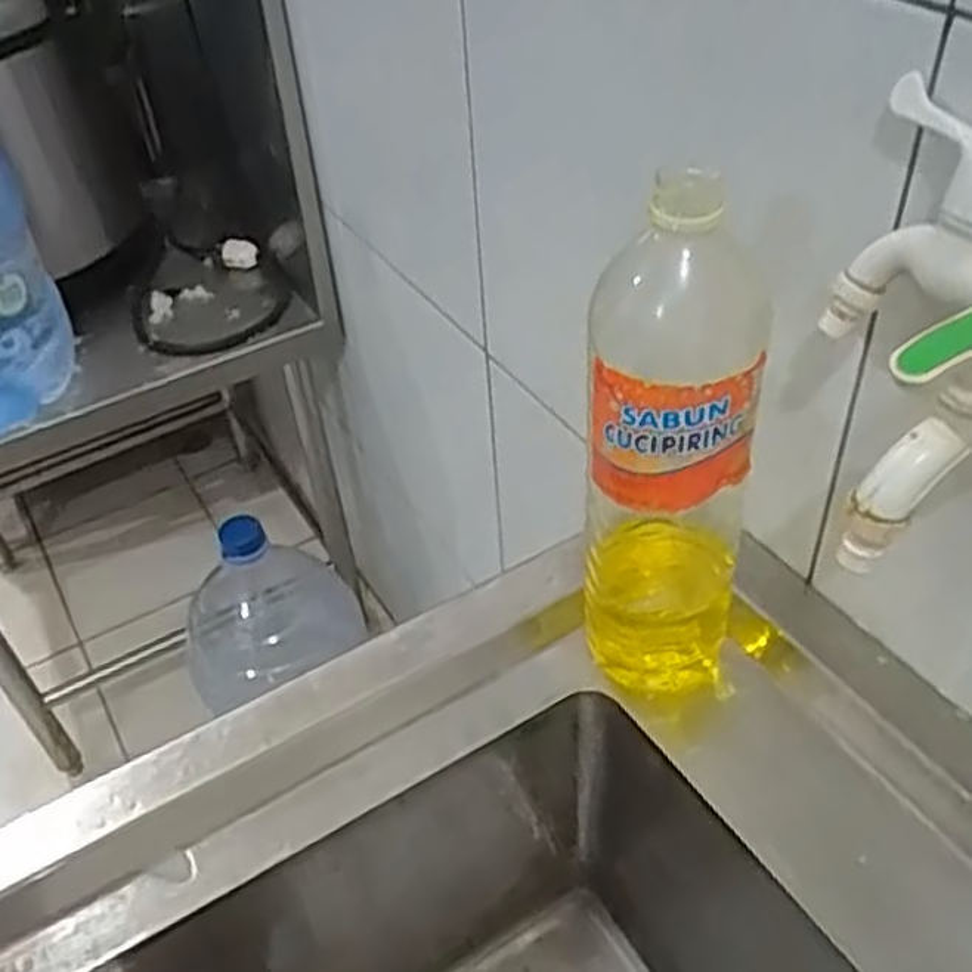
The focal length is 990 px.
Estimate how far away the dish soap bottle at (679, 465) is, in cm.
52.0
